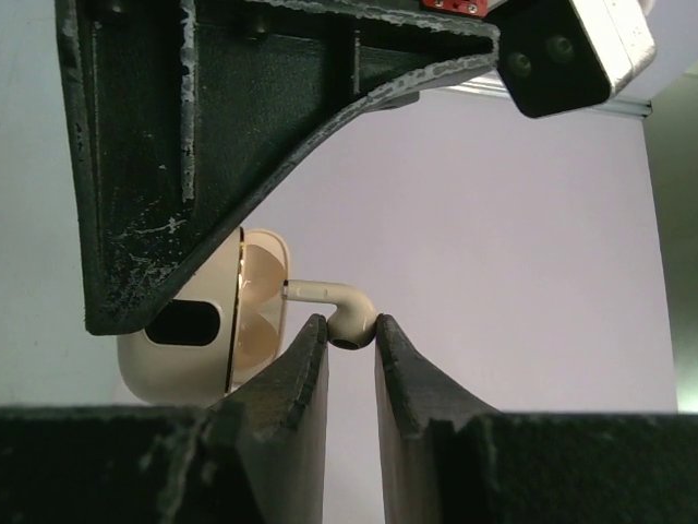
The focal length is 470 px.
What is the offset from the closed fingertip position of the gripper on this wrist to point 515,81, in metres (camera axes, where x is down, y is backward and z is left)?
(-0.081, -0.013, -0.058)

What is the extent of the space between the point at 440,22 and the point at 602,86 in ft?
0.208

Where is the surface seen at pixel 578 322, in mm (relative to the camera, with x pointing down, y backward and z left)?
(107, -821, -405)

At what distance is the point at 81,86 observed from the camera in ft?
0.313

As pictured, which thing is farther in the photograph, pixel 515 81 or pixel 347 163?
pixel 347 163

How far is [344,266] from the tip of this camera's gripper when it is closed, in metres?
0.657

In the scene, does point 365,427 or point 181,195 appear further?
point 365,427

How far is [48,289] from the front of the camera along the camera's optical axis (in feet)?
1.630

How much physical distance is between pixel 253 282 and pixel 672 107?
127.3 centimetres

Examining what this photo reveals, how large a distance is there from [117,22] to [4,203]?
405mm

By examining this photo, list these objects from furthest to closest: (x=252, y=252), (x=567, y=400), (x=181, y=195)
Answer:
(x=567, y=400) → (x=252, y=252) → (x=181, y=195)

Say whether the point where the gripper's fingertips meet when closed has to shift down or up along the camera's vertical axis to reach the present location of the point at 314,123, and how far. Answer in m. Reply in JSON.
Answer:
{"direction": "up", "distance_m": 0.053}

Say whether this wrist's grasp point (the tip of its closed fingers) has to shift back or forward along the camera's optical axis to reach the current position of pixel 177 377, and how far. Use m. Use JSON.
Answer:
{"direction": "back", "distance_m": 0.019}

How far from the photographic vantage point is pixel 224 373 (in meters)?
0.131

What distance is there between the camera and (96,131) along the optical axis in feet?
0.336

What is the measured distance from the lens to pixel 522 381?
784 millimetres

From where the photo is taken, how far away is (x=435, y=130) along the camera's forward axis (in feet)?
2.941

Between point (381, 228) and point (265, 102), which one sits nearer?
point (265, 102)

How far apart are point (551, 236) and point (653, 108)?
0.468 metres

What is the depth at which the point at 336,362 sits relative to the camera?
2.496 feet

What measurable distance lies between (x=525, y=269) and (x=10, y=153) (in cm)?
75.5

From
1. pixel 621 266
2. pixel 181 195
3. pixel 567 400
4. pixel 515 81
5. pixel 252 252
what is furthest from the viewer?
pixel 621 266

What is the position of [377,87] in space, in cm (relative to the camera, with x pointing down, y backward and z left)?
(-4.2, -11.4, -0.7)

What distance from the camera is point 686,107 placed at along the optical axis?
3.546ft

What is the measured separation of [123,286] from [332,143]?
0.788m

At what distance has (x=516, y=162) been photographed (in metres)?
0.892

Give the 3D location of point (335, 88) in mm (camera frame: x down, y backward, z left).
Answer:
(-43, -116, 3)
